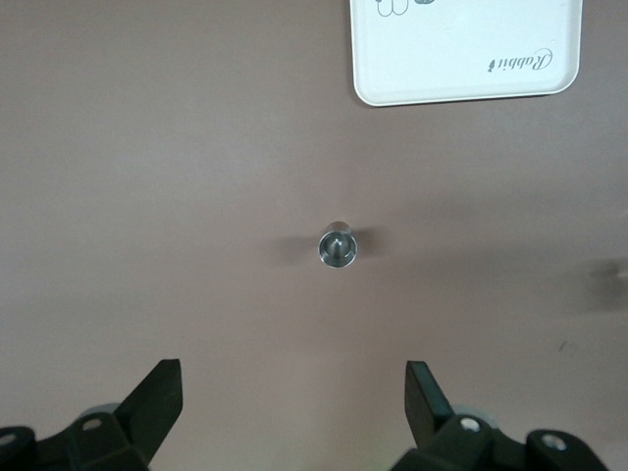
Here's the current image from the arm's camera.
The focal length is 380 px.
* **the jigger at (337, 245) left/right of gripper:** right
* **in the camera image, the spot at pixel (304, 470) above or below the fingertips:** below
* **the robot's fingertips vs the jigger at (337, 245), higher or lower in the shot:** lower
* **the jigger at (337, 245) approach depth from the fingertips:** 30.6 cm
